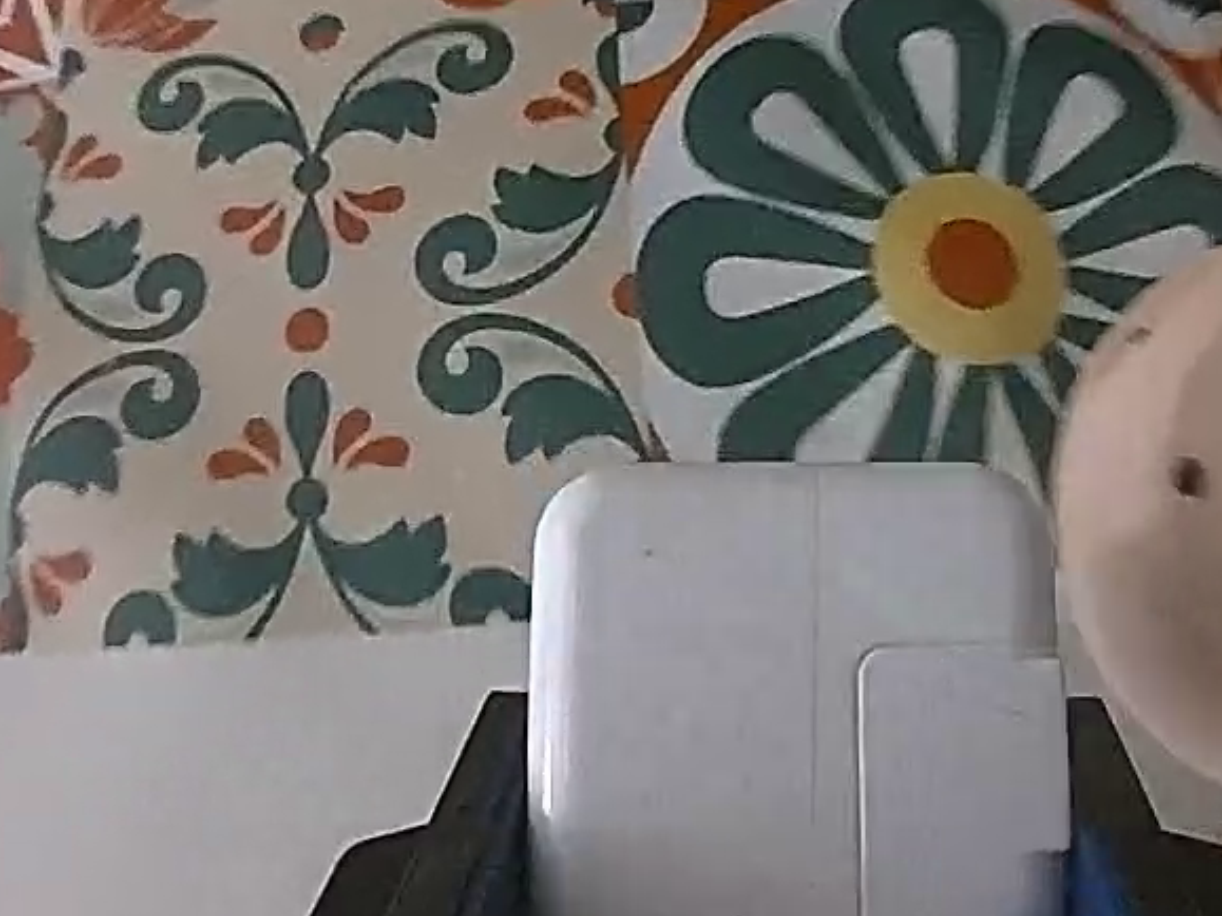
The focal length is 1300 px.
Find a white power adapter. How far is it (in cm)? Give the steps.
Position in the image: (788, 678)
Endpoints: (530, 724), (1064, 724)
Apparent span = 1064 - 530 = 534 px
Physical span ≈ 4.4 cm
Depth = focal length × physical span / apparent span = 1300 × 4.4 / 534 = 10.7 cm
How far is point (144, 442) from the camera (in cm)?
16.1
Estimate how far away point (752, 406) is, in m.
0.169
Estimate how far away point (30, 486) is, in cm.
15.8
